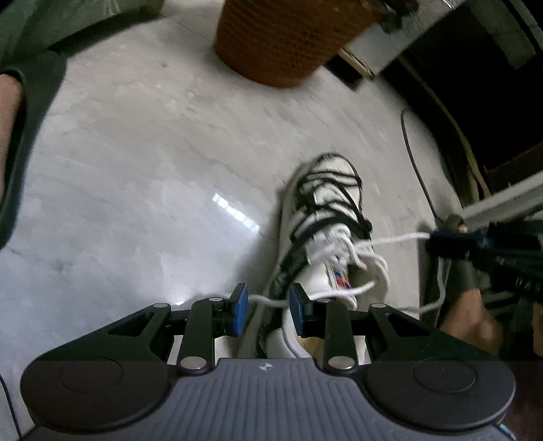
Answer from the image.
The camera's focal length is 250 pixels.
The camera is separated from the point at (283,23) by 249 mm.
Depth-wise, of the point at (336,23) and the point at (328,230), the nearer is the point at (328,230).
In this image, the depth of the point at (255,261) is roughly 264 mm.
The point at (299,198) sits 255 mm from the camera.
As the crow flies, the point at (336,23) to the point at (321,186) is 229 mm.
